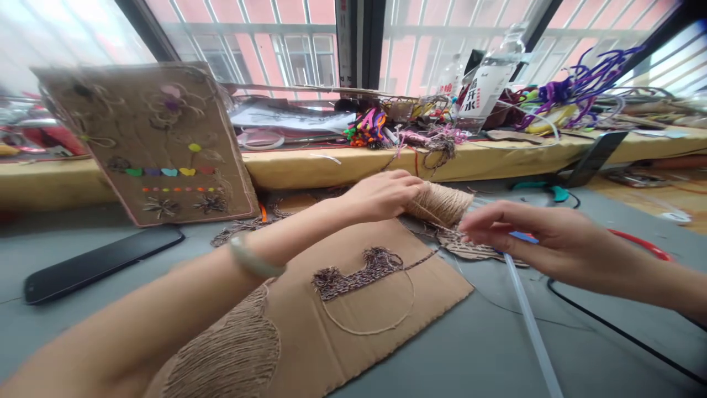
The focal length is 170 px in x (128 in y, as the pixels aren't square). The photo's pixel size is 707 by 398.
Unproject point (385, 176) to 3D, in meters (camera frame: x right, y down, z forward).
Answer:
(0.043, -0.043, 0.239)

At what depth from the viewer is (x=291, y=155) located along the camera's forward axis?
1.054ft

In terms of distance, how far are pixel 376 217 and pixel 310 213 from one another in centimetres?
7.4

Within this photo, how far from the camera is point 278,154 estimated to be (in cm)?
32.7

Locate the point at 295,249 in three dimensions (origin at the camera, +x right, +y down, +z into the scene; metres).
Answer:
(-0.052, 0.060, 0.157)

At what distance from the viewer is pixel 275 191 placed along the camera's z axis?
1.331 feet

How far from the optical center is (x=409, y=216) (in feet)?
1.047

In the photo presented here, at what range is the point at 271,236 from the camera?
0.153 meters

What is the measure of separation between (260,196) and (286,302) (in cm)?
29.7

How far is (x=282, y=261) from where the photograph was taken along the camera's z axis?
0.499 ft

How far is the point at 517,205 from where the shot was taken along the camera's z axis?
0.403 feet

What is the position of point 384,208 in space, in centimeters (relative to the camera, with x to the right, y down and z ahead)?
(3.6, 1.4, 20.2)

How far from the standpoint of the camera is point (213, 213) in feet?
1.036

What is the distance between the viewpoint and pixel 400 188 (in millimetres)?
214

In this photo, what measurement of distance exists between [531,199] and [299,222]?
51.2 centimetres

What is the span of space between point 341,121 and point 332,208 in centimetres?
31.8
